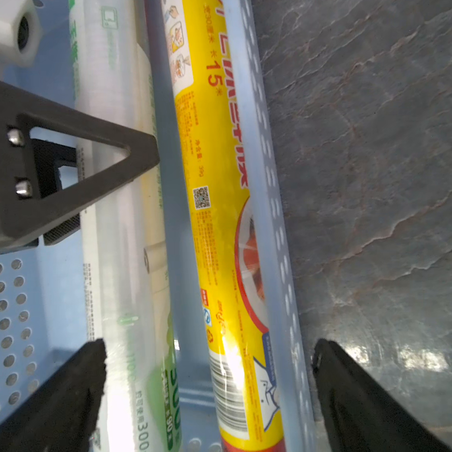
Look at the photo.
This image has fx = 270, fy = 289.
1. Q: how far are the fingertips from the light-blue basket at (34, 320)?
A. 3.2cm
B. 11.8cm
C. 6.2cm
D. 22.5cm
D
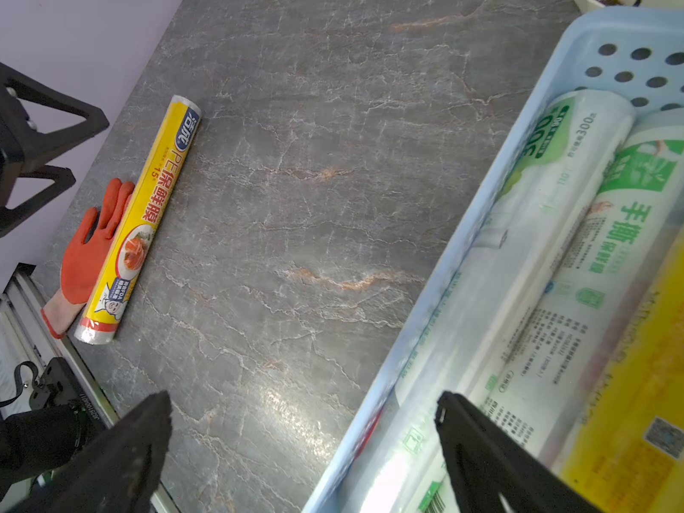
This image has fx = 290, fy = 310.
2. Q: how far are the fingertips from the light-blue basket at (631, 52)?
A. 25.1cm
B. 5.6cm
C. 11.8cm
A
